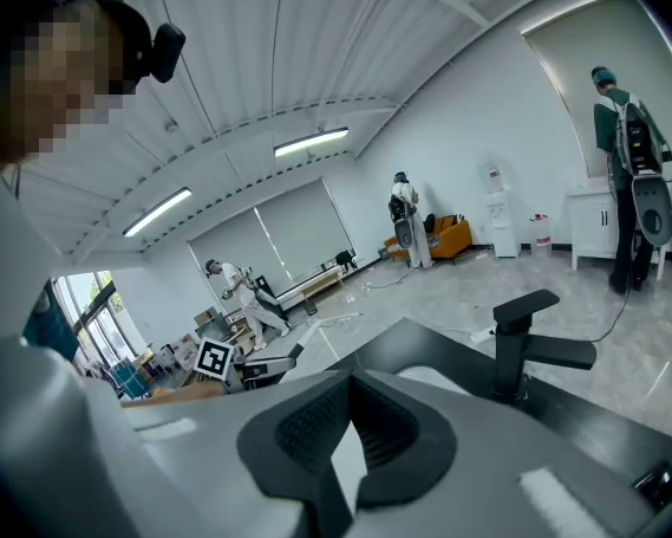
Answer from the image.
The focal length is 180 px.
Prompt: Say the depth of pixel column 503, row 257. Reply in plain English.
Response: Relative to the camera, pixel column 503, row 257 sits at a depth of 1.93 meters.

Prompt: Pick the farther one: pixel column 371, row 156 or pixel column 402, row 148. Reply in plain English.
Response: Of pixel column 371, row 156 and pixel column 402, row 148, the one sitting further away is pixel column 371, row 156.

Prompt: Tell me the distance from the viewpoint to pixel column 454, row 271. Reply in plain English.
Response: The camera is separated from pixel column 454, row 271 by 2.32 meters.

Prompt: Pixel column 402, row 181 or pixel column 326, row 161, which one's closer? Reply in plain English.
Response: Between pixel column 326, row 161 and pixel column 402, row 181, the one more in the foreground is pixel column 402, row 181.

Prompt: How far into the scene is pixel column 276, row 229, counting from the camera? Reply in plain English.
Response: The camera sees pixel column 276, row 229 at a depth of 4.18 meters.

Prompt: Can you measure pixel column 454, row 271 to pixel column 371, row 156? Reply in plain English.
Response: Going straight from pixel column 454, row 271 to pixel column 371, row 156 covers 3.30 meters.

Prompt: If you stretched a string from pixel column 402, row 181 straight to pixel column 326, row 161, how long would it be? Reply in plain English.
Response: Measured point to point, pixel column 402, row 181 and pixel column 326, row 161 are 2.37 meters apart.

Prompt: Determine the distance from pixel column 503, row 257 to pixel column 402, row 148. Reply in plain English.
Response: A straight line from pixel column 503, row 257 to pixel column 402, row 148 would be 2.68 meters long.

